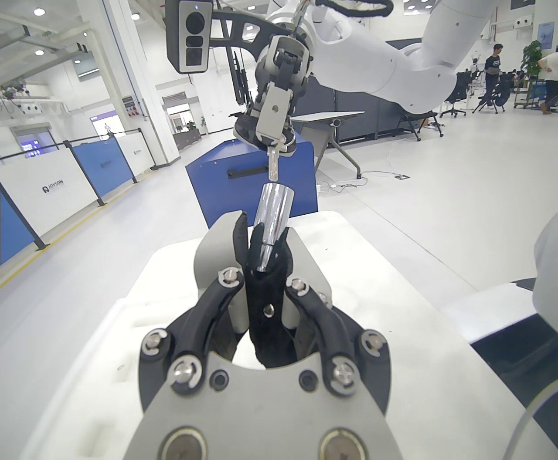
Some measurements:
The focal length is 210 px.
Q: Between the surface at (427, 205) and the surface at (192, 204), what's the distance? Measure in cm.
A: 262.1
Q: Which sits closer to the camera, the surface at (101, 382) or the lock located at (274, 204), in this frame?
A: lock located at (274, 204)
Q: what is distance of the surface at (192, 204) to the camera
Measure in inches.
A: 110.8
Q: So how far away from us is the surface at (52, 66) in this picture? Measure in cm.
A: 399.5
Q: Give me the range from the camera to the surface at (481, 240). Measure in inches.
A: 49.7
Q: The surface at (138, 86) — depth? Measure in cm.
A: 442.3
